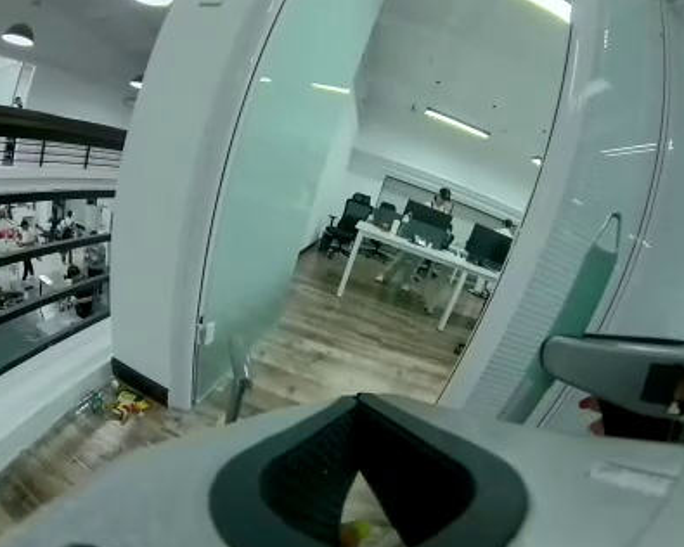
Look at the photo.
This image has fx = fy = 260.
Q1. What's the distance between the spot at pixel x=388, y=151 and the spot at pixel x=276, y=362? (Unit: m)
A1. 4.255 meters.

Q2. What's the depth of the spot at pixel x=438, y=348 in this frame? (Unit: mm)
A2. 2230 millimeters.

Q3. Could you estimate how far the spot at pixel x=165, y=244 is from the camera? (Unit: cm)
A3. 73.2 centimeters.

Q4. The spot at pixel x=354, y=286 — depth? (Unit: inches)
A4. 125.9 inches.

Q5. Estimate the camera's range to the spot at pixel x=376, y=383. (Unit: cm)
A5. 151.7 centimeters.

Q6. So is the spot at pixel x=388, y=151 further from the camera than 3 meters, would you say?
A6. Yes.

